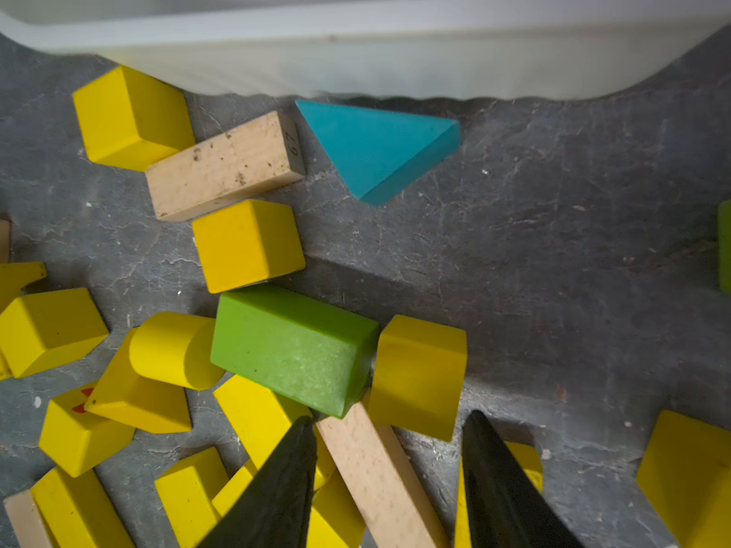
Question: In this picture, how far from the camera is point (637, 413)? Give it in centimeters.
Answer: around 11.1 cm

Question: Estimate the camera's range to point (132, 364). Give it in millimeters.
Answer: around 147 mm

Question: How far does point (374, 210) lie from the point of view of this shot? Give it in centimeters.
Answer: around 13.5 cm

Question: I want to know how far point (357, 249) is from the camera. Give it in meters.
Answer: around 0.139 m

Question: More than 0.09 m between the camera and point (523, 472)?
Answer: no

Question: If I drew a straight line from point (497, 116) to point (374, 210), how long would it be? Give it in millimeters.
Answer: around 60 mm

